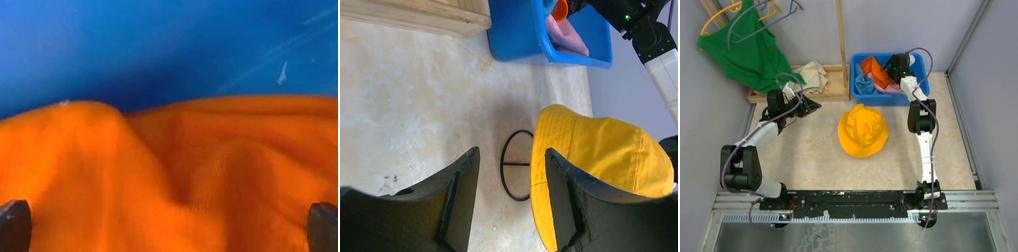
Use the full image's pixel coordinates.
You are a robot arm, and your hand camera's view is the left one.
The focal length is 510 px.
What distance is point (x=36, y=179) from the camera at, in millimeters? Around 154mm
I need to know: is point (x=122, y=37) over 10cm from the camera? Yes
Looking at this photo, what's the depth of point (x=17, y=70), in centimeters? Around 14.9cm
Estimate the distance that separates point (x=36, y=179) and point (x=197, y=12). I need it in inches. Around 2.7in
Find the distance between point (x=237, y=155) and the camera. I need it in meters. Around 0.156m
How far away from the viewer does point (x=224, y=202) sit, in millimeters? Around 147mm
